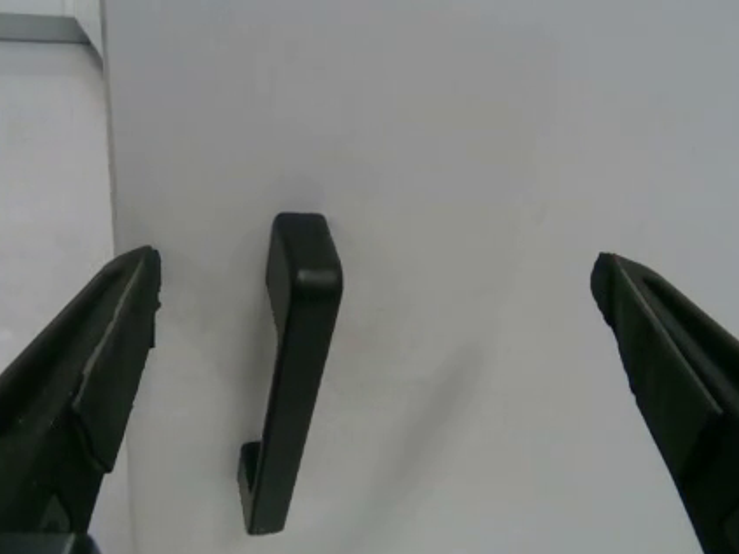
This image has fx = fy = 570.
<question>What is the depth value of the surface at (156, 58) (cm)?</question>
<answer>12.7 centimeters, roughly.</answer>
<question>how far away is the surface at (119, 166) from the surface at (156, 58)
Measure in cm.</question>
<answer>Straight line: 2.7 centimeters.</answer>
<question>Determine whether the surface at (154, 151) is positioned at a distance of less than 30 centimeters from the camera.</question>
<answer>Yes</answer>
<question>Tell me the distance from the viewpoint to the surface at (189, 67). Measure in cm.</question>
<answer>Around 13.0 centimeters.</answer>
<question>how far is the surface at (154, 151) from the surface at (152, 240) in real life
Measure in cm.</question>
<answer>It's about 2.3 centimeters.</answer>
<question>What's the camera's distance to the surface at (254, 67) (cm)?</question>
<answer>Its depth is about 13.5 centimeters.</answer>
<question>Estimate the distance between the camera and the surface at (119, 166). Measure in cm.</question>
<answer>The surface at (119, 166) sits about 13.4 centimeters away.</answer>
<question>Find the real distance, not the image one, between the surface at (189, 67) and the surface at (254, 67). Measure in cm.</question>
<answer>About 1.5 centimeters, straight-line.</answer>
